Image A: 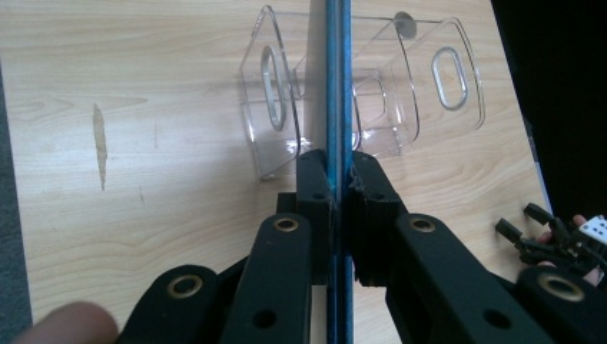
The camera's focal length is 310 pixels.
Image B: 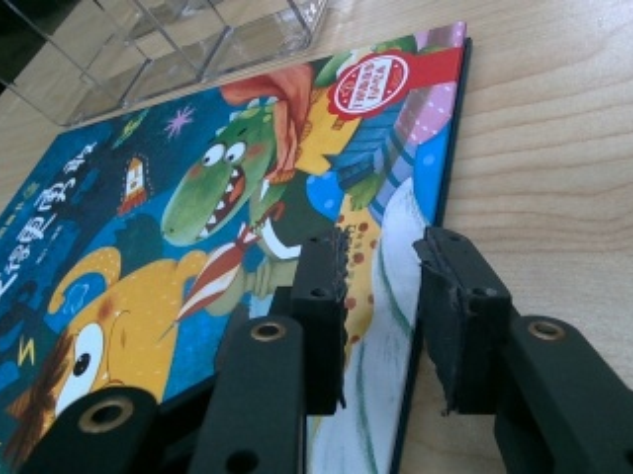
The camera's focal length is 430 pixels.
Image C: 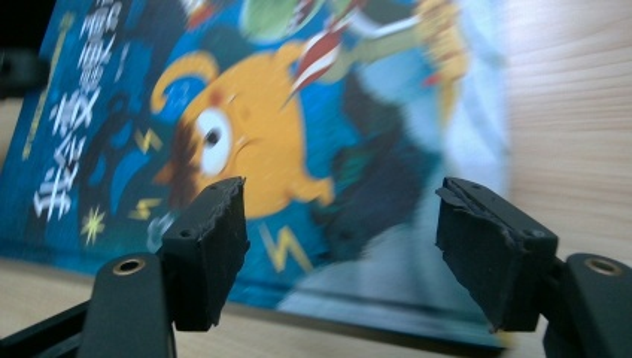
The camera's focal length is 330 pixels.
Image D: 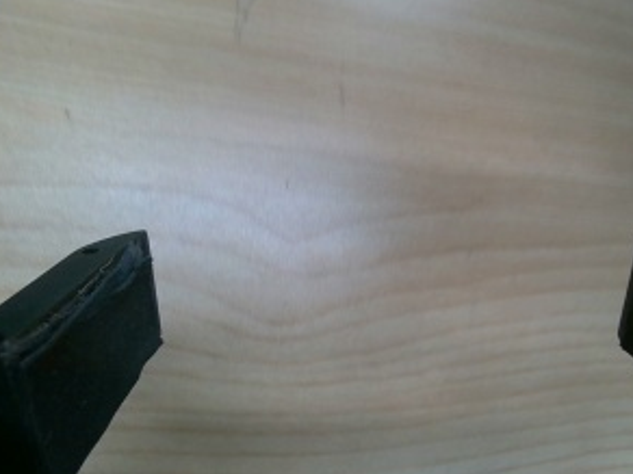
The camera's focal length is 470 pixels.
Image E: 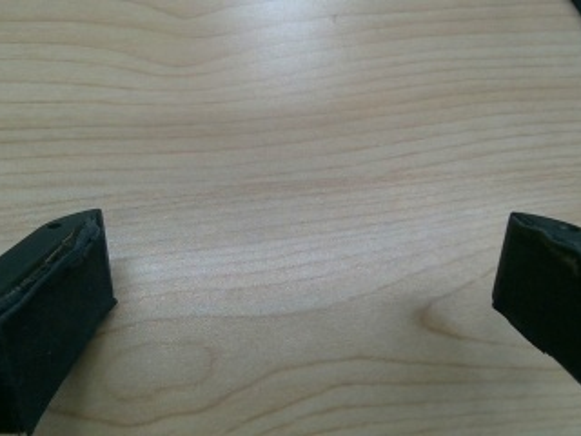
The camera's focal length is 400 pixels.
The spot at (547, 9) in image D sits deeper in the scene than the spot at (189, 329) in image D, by 45 mm.
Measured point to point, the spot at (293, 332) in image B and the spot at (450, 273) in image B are 31 mm apart.
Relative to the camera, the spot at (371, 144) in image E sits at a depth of 129 mm.
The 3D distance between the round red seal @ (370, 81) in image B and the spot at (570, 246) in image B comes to 100 mm.
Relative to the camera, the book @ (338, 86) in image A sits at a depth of 106 mm.
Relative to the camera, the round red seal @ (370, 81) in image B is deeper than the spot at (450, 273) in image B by 92 mm.
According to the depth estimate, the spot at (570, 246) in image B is 105 mm from the camera.
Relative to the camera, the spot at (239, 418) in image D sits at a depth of 129 mm.
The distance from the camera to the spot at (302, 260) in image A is 64 mm.
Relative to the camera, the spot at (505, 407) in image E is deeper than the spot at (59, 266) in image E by 36 mm.
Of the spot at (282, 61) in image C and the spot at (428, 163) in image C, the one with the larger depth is the spot at (282, 61) in image C.
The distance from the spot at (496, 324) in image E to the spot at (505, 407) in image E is 20 mm.
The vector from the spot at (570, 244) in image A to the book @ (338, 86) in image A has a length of 564 mm.
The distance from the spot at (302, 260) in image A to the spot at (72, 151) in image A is 356 mm.
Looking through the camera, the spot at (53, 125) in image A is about 319 mm away.
